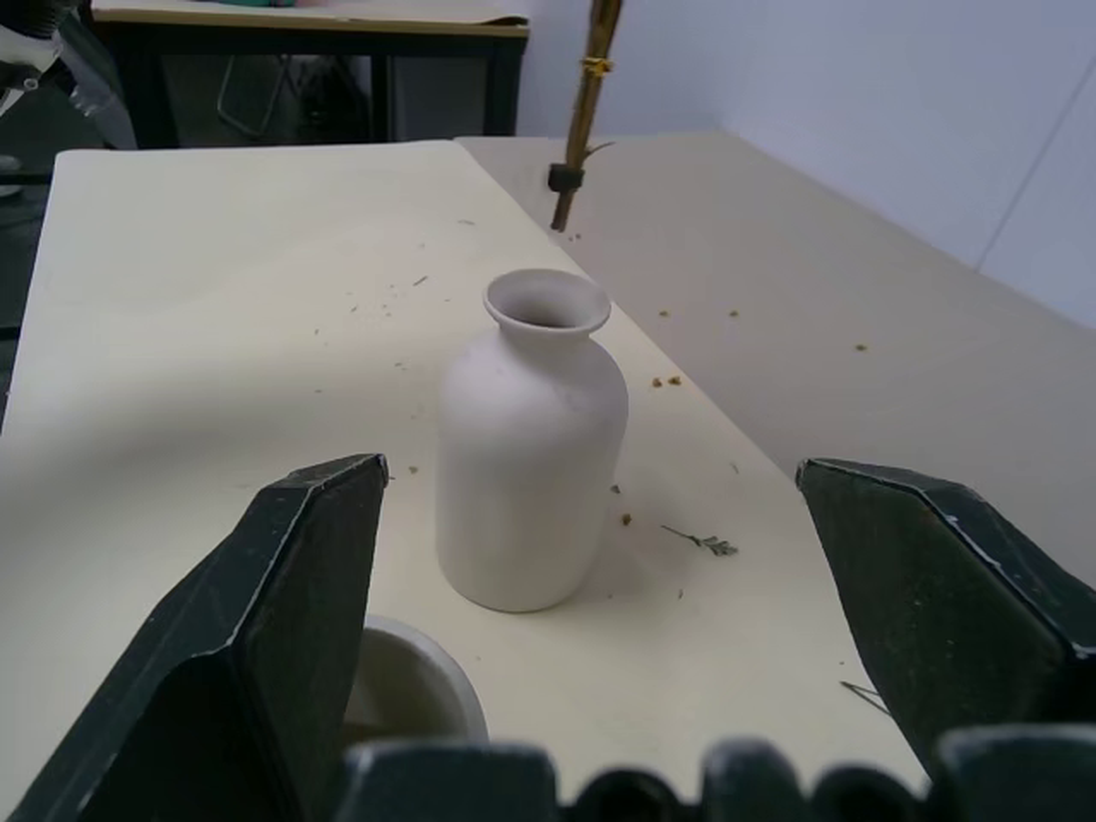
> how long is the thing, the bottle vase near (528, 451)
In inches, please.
Best guess, 5.7 inches.
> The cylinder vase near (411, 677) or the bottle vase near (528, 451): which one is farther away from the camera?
Probably the bottle vase.
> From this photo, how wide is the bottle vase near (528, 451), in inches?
Around 2.8 inches, I'd say.
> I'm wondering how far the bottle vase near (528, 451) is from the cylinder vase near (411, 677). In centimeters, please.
It's about 10.8 centimeters.
